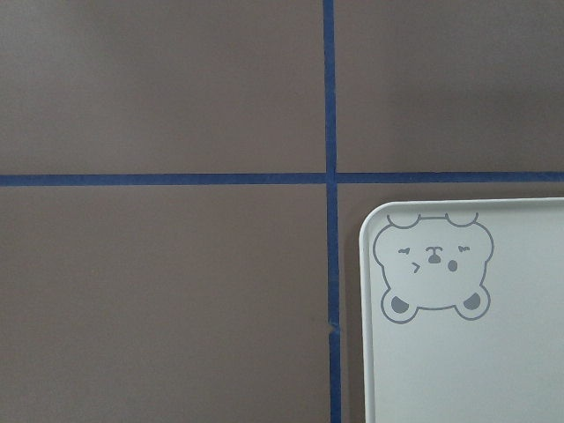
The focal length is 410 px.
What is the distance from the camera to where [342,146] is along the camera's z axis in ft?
1.237

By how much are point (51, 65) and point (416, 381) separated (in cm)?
43.3

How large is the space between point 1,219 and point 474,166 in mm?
430

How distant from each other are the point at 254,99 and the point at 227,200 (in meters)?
0.096

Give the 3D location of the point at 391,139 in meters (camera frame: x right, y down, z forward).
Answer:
(0.101, -0.069, 0.380)

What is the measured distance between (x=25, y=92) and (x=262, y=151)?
21.7 cm

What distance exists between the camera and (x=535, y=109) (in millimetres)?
388

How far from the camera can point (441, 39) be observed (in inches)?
15.16

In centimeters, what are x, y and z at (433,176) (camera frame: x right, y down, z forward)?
(14.0, -3.5, 38.0)

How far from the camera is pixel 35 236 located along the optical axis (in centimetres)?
36.0

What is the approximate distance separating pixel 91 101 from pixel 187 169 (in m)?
0.105

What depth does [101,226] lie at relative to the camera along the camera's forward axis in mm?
364

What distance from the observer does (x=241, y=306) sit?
0.367 meters

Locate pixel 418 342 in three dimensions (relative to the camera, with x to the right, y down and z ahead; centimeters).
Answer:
(12.3, 11.7, 37.2)

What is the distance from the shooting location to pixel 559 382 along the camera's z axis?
0.377 metres

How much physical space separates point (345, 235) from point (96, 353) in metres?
0.243

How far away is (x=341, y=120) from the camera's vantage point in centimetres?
37.8

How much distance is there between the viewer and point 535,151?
1.267ft
